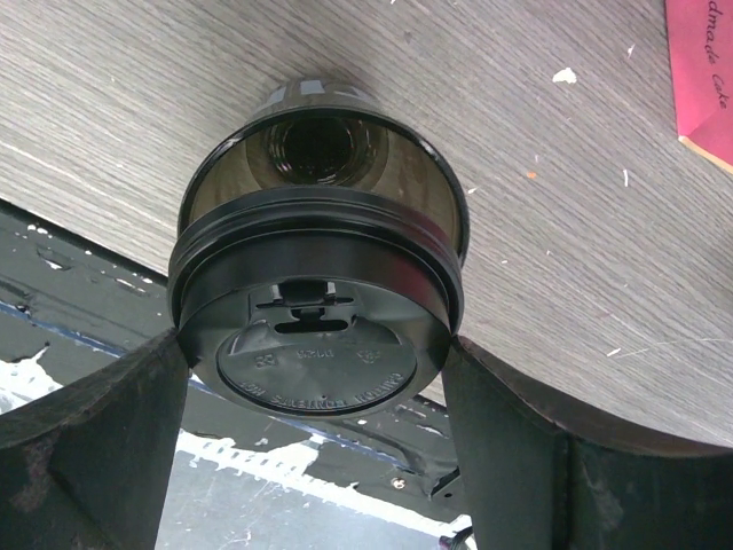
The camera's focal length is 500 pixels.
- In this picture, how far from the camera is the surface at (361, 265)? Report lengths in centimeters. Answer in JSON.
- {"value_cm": 11.4}
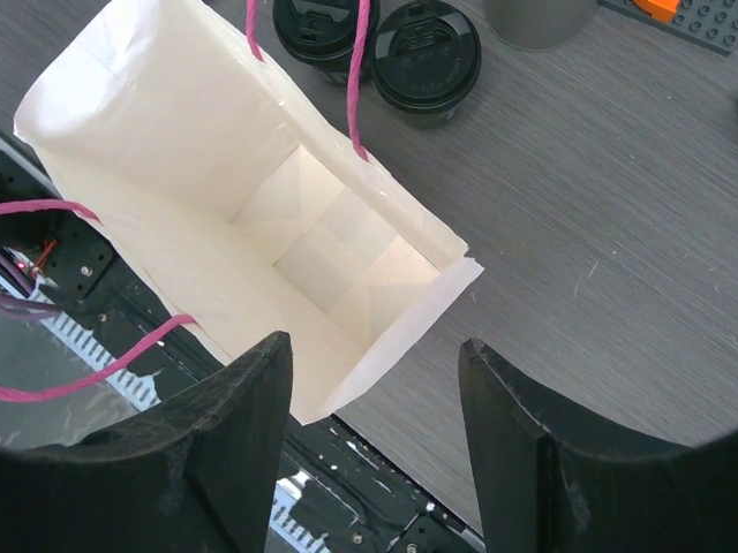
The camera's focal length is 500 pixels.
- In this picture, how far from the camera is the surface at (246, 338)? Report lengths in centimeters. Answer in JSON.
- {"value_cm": 25.9}
